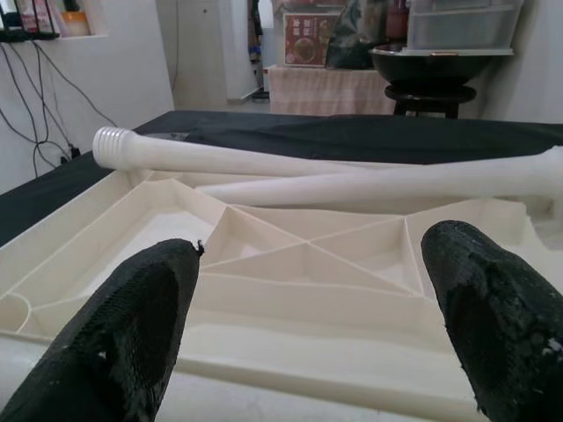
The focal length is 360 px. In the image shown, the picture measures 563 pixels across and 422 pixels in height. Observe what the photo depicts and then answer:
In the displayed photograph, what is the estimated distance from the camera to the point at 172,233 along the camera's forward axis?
343 millimetres

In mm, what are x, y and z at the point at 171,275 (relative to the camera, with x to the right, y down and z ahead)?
(-25, 15, 82)

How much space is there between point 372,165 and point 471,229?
32.2cm

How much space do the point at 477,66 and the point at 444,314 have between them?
105.7 centimetres

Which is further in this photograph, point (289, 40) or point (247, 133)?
point (289, 40)

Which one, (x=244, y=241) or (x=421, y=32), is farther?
(x=421, y=32)

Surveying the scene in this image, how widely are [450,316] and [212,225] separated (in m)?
0.283

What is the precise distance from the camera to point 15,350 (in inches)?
7.85

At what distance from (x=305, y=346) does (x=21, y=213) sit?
375 millimetres

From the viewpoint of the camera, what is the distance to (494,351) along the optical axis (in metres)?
0.069

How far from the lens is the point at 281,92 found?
144.7 centimetres

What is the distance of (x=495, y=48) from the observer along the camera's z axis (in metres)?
0.898

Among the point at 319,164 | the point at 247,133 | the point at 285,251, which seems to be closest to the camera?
the point at 285,251

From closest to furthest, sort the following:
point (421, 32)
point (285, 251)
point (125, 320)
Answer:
point (125, 320) → point (285, 251) → point (421, 32)

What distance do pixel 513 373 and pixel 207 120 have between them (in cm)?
71.3

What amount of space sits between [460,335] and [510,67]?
1.079 meters

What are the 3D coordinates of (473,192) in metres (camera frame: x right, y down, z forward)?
(0.170, -0.015, 0.317)

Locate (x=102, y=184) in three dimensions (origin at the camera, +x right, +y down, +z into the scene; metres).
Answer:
(-0.193, -0.027, 0.395)

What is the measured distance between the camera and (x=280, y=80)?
4.672ft

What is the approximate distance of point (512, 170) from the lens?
31.2 cm

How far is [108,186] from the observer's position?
15.70 inches

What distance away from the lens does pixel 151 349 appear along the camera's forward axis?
0.239 feet
